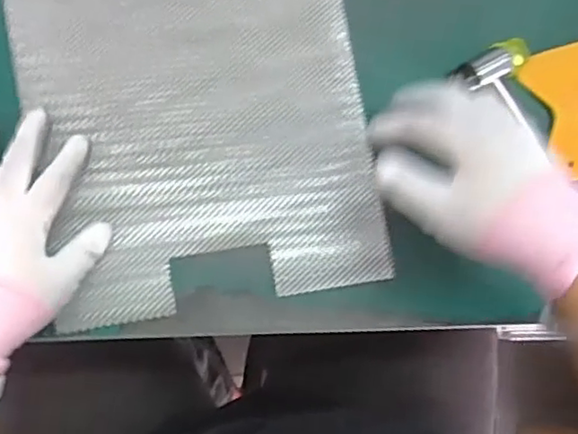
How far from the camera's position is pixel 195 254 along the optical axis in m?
0.461

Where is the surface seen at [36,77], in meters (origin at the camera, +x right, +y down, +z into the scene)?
(-0.187, -0.102, 0.461)

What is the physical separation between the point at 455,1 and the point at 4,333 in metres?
0.425

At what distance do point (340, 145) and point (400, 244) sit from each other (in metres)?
0.087

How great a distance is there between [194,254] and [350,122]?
15.4 centimetres

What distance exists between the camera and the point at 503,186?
1.231 feet

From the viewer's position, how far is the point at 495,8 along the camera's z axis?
518 mm

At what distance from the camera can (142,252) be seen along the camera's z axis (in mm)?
456

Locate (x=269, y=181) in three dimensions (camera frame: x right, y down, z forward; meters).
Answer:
(-0.016, -0.026, 0.474)

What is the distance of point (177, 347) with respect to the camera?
0.653 m

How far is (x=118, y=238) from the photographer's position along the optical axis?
45.3cm

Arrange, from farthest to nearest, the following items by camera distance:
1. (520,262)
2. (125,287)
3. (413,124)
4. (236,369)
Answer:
(236,369)
(125,287)
(413,124)
(520,262)

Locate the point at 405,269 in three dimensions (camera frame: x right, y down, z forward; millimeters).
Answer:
(85, 39, 468)

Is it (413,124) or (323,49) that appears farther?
(323,49)

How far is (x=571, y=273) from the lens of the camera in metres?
0.352

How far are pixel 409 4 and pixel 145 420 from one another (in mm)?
469

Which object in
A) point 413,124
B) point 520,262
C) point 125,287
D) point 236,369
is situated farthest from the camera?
point 236,369

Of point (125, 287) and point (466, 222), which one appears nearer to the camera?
point (466, 222)

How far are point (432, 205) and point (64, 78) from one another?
0.924 ft

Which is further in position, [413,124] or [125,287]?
[125,287]

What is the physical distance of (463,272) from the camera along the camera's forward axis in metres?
0.466

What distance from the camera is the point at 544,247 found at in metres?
0.353

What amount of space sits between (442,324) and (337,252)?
98 millimetres
